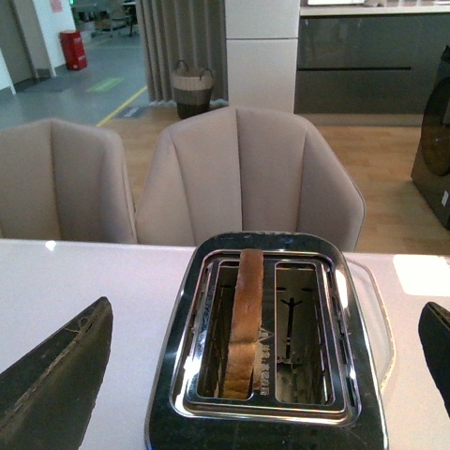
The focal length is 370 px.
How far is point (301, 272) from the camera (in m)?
0.357
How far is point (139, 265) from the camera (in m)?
0.673
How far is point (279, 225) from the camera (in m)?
0.903
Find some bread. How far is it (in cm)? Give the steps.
Location: (246, 322)
Edge pixels: (231, 322), (258, 325)
Apparent span = √((258 − 231)² + (325 − 322)²) = 27 px
Real span ≈ 1.8 cm
Distance from the camera = focal length × real span / apparent span = 370 × 1.8 / 27 = 24.7 cm
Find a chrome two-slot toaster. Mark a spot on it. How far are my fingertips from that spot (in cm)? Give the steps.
Where the fingertips would meet: at (263, 312), depth ≈ 10.0 cm
Chrome two-slot toaster: at (307, 407), depth ≈ 23.3 cm
Ahead = object depth − fingertip depth = 23.3 − 10.0 = 13.3 cm
Right of the fingertips ≈ 3.8 cm
Down from the fingertips ≈ 8.9 cm
Total distance = √(ahead² + right² + down²) = √(13.3² + 3.8² + 8.9²) = 16.4 cm
